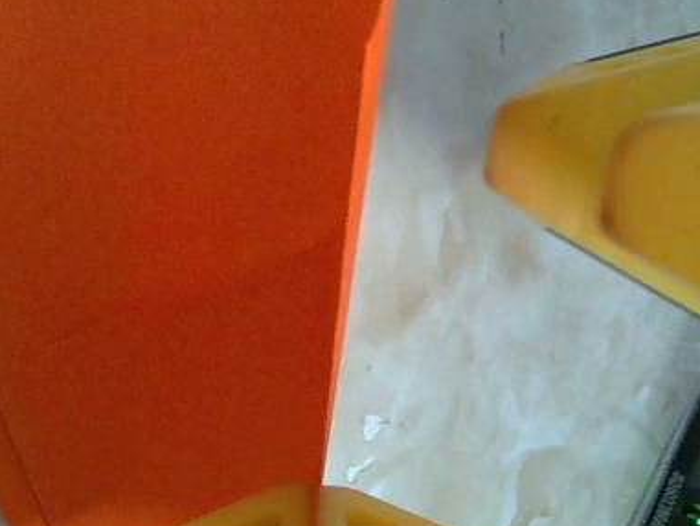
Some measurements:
Which is nearer to the camera, would you say: the spot at (432, 91) or the spot at (625, 216)? Answer in a sentence. -> In this photo, of the spot at (432, 91) and the spot at (625, 216), the one closer to the camera is the spot at (625, 216).
How much distance separates the camera from the spot at (645, 423)? Answer in a sentence. -> In camera coordinates, the spot at (645, 423) has a depth of 0.339 m.
For this image, determine the depth of the spot at (278, 501). Answer in a sentence. -> Along the camera's viewing axis, the spot at (278, 501) is 0.085 m out.
As seen in the photo, which lies farther from the camera: the spot at (520, 205) or the spot at (52, 469)? Answer in a sentence. -> From the camera's viewpoint, the farther of the spot at (520, 205) and the spot at (52, 469) is the spot at (520, 205).
i need the depth for the spot at (318, 346)
Answer in a sentence. -> The z-distance from the camera to the spot at (318, 346) is 0.117 m.
Please determine how far apart the spot at (645, 423) and the spot at (432, 91) are. Answer in a sentence. -> From the spot at (645, 423) to the spot at (432, 91) it is 0.222 m.
